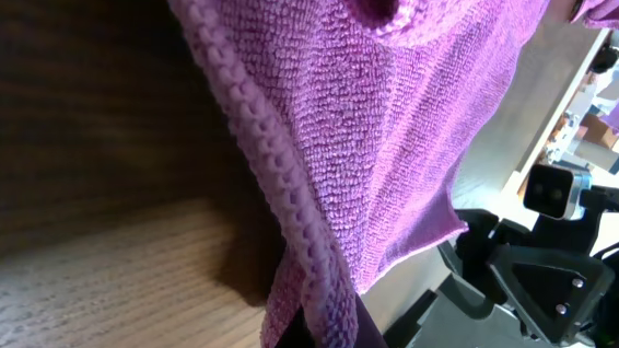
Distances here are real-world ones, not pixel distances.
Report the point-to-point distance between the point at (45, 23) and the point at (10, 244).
roughly 3.8 centimetres
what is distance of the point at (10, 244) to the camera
About 6.3 centimetres.
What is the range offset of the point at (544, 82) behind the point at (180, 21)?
About 43.6 centimetres.
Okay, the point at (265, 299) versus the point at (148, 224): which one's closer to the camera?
The point at (148, 224) is nearer the lens.
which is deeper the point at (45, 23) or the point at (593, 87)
The point at (593, 87).
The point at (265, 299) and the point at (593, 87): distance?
Roughly 137.1 centimetres in a straight line.
